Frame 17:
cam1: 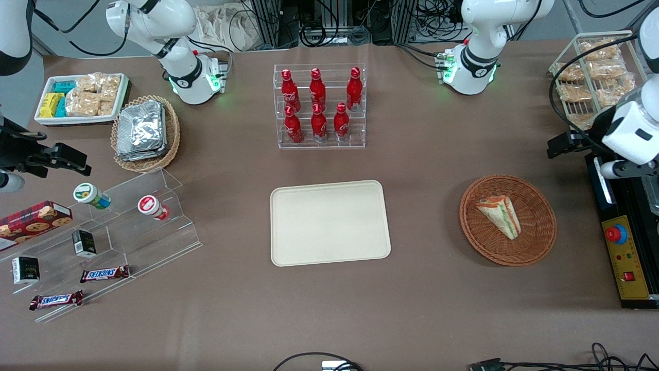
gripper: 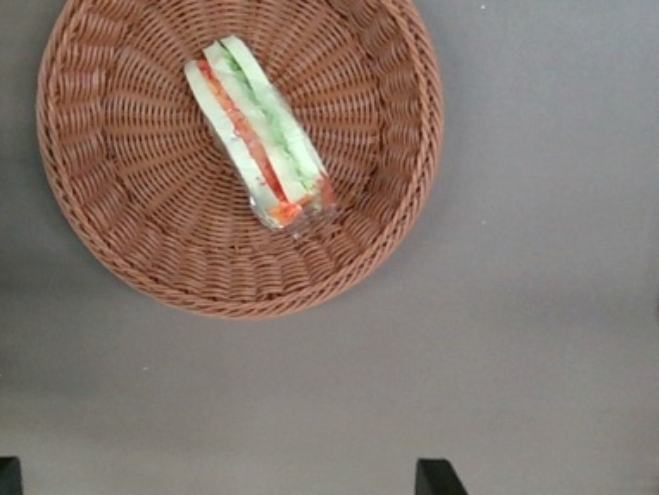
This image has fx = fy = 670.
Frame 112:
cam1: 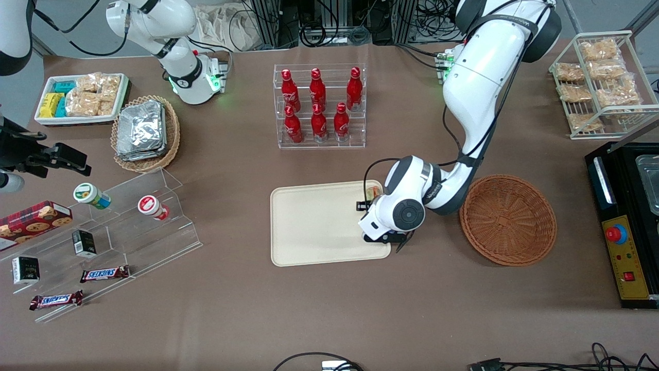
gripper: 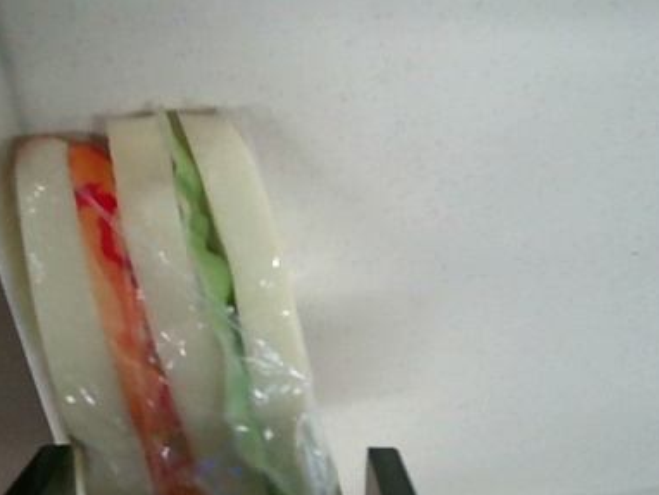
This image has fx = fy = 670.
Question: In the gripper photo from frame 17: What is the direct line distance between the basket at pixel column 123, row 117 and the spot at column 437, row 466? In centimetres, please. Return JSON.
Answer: {"estimate_cm": 44.0}

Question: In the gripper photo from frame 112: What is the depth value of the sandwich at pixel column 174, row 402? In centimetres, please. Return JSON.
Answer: {"estimate_cm": 12.7}

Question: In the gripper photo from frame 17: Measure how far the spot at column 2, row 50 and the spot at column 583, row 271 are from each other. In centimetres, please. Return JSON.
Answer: {"estimate_cm": 50.9}

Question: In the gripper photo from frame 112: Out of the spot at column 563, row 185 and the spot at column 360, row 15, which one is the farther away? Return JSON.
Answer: {"estimate": "spot at column 563, row 185"}

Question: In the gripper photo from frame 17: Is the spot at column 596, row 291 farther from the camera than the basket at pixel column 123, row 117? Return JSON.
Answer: {"estimate": true}

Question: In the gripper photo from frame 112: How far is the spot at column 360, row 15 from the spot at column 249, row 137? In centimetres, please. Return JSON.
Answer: {"estimate_cm": 3.6}

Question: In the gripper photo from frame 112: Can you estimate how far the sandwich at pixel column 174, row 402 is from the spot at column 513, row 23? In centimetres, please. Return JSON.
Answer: {"estimate_cm": 10.9}

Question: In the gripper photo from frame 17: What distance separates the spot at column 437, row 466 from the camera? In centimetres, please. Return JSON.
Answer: {"estimate_cm": 14.4}

